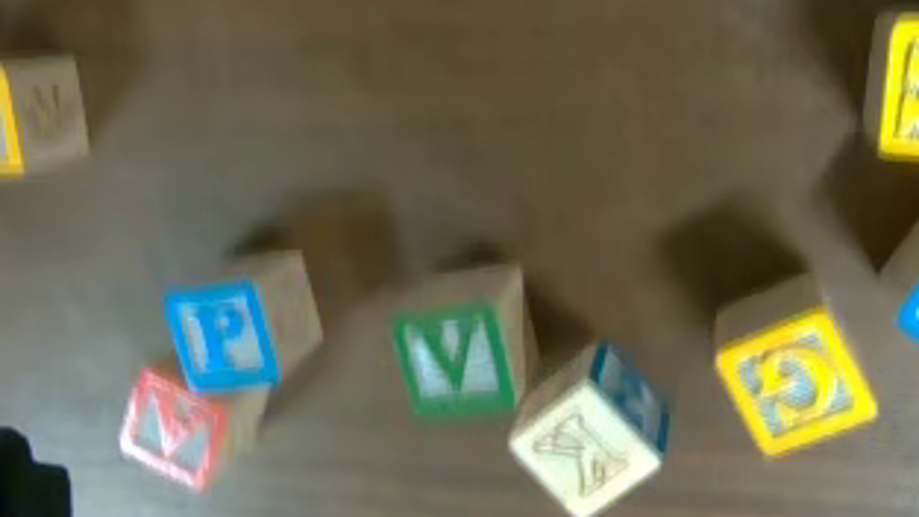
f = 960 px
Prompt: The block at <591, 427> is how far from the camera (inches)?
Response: about 9.8 inches

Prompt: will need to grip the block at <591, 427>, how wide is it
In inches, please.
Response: about 1.5 inches

